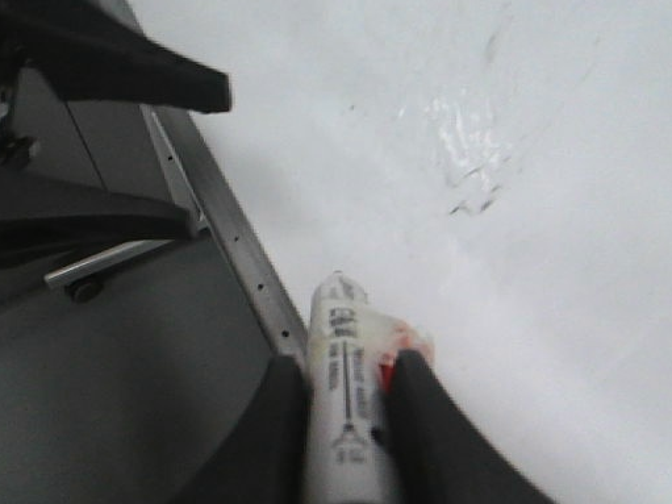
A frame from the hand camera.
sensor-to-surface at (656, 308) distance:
8.3 in.
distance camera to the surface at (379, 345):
5.1 in.
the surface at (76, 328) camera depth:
51.2 in.
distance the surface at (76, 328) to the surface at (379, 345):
50.8 in.
